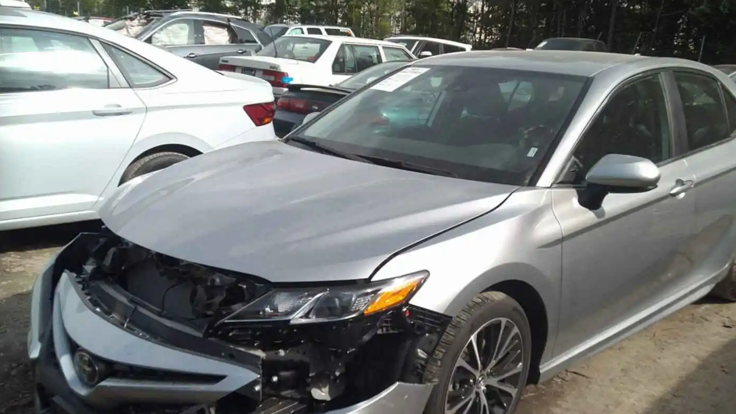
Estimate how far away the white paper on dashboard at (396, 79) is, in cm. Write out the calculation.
Edge pixels: (370, 88), (429, 69)
Real size ≈ 34.7 cm
Size in pixels = √((429 - 370)² + (88 - 69)²) = 62 px
Focal length ≈ 750 px
Distance = focal length · real size / size in pixels = 750 · 34.7 / 62 = 419.8 cm
